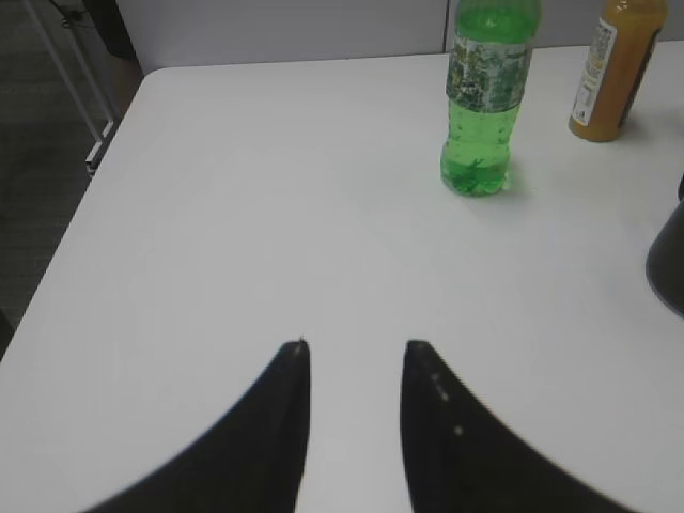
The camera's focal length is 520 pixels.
In camera coordinates, the orange juice bottle at (611, 70) has a depth of 461 mm.
The estimated depth of the surface at (344, 220) from the camera is 460 mm.
The distance between the lens and the surface at (512, 310) is 391 mm.
Measured from the camera, the farther of the surface at (619, 451) and the surface at (417, 479) is the surface at (619, 451).
